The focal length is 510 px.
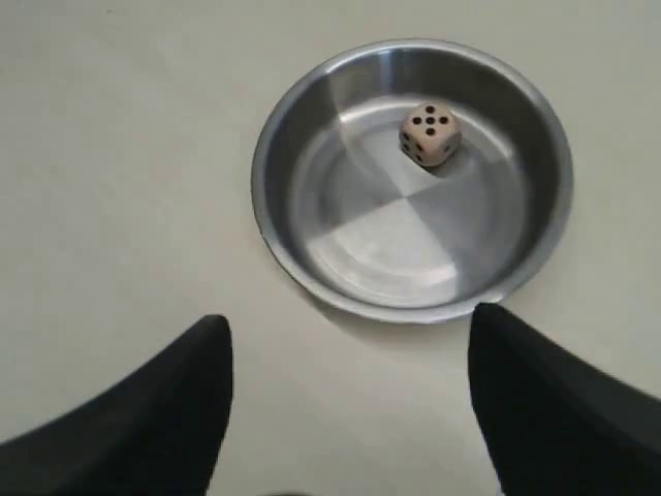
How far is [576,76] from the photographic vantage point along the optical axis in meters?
0.349

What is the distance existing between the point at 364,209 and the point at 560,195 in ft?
0.379

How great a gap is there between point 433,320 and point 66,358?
0.747 ft

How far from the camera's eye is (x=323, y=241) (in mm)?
322

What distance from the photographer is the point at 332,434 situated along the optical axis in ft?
0.926

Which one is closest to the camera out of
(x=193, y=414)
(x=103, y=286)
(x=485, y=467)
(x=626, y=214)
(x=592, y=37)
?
(x=193, y=414)

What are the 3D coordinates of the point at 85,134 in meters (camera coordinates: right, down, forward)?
(-0.185, -0.070, 0.388)

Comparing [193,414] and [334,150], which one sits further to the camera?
[334,150]

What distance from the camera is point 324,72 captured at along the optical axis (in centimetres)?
32.4

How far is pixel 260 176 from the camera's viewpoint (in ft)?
0.997

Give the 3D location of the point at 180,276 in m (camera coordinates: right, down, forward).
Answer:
(-0.097, 0.032, 0.331)

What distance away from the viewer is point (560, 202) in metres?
0.269

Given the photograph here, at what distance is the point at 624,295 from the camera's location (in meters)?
0.289

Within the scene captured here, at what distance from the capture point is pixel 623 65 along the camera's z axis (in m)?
0.347

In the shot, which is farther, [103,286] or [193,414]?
[103,286]

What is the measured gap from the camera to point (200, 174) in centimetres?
36.0

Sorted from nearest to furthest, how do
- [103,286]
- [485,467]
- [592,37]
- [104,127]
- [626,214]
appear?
1. [485,467]
2. [626,214]
3. [103,286]
4. [592,37]
5. [104,127]

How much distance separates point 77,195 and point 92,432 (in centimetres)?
33.7

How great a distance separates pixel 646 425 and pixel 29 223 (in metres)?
0.392

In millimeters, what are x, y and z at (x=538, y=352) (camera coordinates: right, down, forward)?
(37, 22, 90)

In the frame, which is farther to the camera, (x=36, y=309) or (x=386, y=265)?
(x=36, y=309)

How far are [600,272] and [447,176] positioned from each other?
0.344 feet

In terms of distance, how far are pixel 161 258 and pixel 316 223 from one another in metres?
0.106
